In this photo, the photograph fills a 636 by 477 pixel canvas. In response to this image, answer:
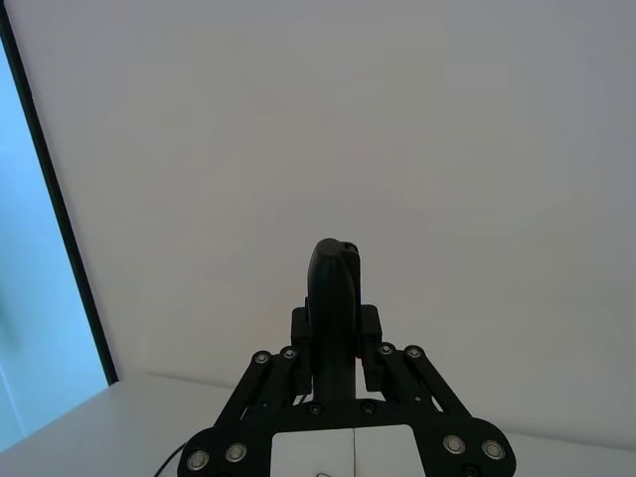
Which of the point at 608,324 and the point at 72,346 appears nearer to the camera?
the point at 608,324

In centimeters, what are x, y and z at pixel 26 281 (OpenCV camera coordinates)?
(-75.7, 11.2, 99.7)

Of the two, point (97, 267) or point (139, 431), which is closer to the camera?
point (139, 431)

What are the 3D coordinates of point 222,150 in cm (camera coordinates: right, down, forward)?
(-14.8, -13.3, 59.1)

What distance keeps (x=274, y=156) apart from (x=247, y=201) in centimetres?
8.6

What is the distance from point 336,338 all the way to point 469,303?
15.46 inches

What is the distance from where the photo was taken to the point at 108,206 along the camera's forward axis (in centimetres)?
73.5

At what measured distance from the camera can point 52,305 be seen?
977 mm

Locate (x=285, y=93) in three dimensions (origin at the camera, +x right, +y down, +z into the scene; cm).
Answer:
(-4.6, -19.4, 52.3)

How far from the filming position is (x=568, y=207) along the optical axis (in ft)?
1.38

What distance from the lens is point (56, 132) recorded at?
73.9 centimetres

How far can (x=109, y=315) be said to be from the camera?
836 millimetres

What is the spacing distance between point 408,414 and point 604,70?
1.395ft

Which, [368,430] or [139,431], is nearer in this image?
[368,430]

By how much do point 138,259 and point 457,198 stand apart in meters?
0.59

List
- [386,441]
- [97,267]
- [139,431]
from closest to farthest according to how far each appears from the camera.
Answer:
[386,441] < [139,431] < [97,267]

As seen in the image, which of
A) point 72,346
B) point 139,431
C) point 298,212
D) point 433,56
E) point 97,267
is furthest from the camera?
point 72,346

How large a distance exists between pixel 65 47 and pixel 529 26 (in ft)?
2.35

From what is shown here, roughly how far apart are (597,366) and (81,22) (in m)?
0.90

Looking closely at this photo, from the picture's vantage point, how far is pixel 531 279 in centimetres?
45.8

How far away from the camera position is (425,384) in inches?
5.27

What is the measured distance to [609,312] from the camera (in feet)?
1.42

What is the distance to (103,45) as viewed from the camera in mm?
629
